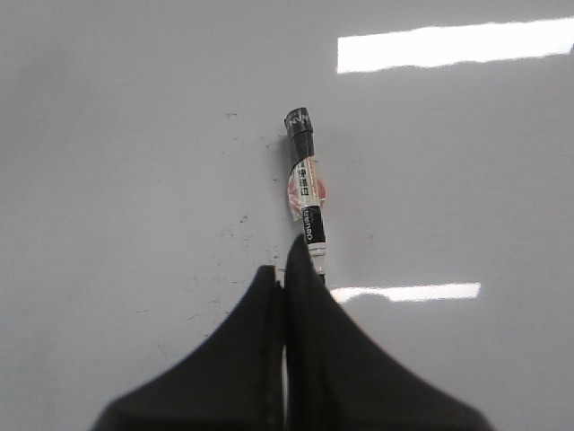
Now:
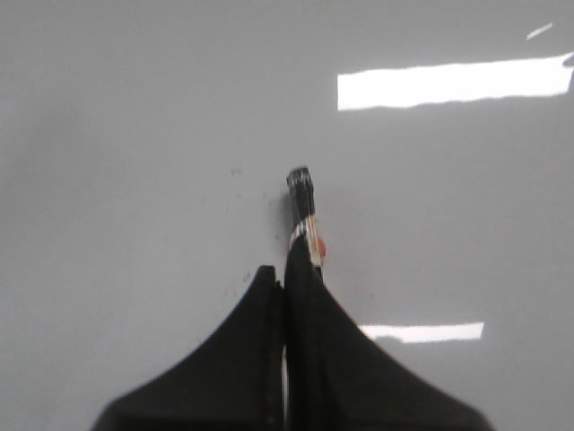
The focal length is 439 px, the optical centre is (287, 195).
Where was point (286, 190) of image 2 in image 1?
[284, 132]
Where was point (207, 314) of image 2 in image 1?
[204, 257]
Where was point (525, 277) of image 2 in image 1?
[529, 217]
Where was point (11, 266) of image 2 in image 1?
[2, 211]
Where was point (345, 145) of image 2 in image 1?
[345, 85]
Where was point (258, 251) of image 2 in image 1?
[255, 195]
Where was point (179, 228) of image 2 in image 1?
[174, 172]
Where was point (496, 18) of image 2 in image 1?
out of view
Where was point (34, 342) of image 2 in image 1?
[29, 286]
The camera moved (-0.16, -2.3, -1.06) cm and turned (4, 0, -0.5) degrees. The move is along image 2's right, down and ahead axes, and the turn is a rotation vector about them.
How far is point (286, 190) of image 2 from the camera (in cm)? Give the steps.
In image 1: (284, 132)
Lens distortion: small
With the camera's turn undone = (284, 132) rotated by (-4, 0, 0.5) degrees = (284, 163)
Parallax in y = 163 - 190 = -27 px
Pixels from centre = 163 - 195 = -32 px
Depth = (focal length * move down - pixels from centre * move ahead) / parallax = (439 * (-2.3) - (-32) * (-1.06)) / (-27) = (-1009.7 - 33.92) / (-27) = -1043.62 / (-27) = 38.7 cm
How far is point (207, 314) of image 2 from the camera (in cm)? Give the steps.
In image 1: (204, 257)
Lens distortion: small
With the camera's turn undone = (204, 257) rotated by (-4, 0, 0.5) degrees = (202, 288)
Parallax in y = 288 - 314 = -26 px
Pixels from centre = 288 - 195 = 93 px
Depth = (focal length * move down - pixels from centre * move ahead) / parallax = (439 * (-2.3) - 93 * (-1.06)) / (-26) = (-1009.7 - (-98.58)) / (-26) = -911.12 / (-26) = 35.0 cm
